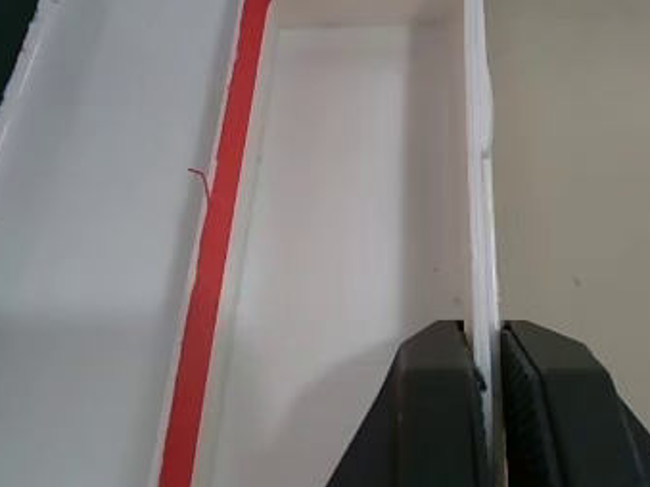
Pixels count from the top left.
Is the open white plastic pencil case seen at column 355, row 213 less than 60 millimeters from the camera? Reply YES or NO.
NO
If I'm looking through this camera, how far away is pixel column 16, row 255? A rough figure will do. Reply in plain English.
Pixel column 16, row 255 has a depth from the camera of 126 millimeters.
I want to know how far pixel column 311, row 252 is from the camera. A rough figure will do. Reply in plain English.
From the lens, pixel column 311, row 252 is about 121 millimeters away.
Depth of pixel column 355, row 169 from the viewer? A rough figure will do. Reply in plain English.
The distance from the camera to pixel column 355, row 169 is 128 millimeters.
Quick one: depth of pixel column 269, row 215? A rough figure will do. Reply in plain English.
The distance from the camera to pixel column 269, row 215 is 126 millimeters.
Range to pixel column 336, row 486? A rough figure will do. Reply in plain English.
The camera sees pixel column 336, row 486 at a depth of 67 millimeters.
